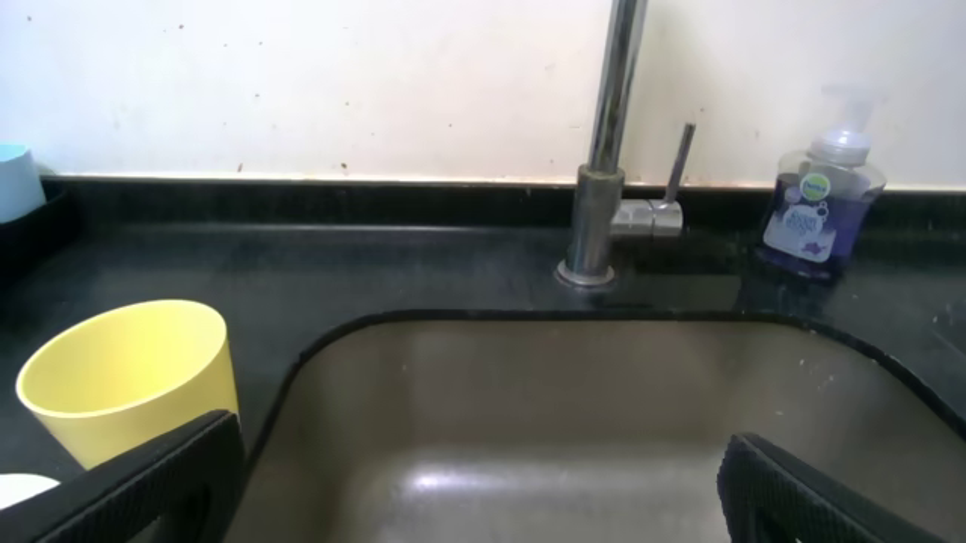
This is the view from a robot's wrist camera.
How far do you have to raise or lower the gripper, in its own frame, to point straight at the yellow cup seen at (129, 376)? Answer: Go 0.083 m down.
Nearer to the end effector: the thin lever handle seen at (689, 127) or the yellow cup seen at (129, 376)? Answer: I'd say the yellow cup.
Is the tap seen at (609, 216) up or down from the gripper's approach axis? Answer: Go down.
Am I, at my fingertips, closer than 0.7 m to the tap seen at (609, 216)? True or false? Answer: true
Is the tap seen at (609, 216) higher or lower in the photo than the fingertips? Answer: The tap seen at (609, 216) is higher in the photo.
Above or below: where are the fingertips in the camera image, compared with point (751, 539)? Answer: The fingertips appear above point (751, 539) in the camera image.
